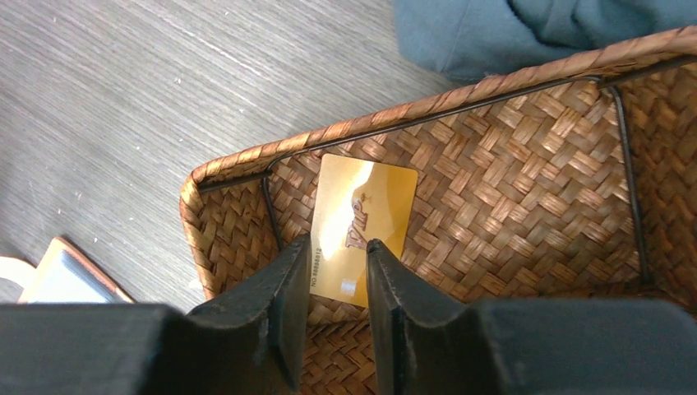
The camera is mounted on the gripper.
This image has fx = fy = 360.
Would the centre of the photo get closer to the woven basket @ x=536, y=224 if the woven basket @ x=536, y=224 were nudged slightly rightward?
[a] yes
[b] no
[b] no
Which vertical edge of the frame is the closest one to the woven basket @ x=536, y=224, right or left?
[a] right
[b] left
[a] right
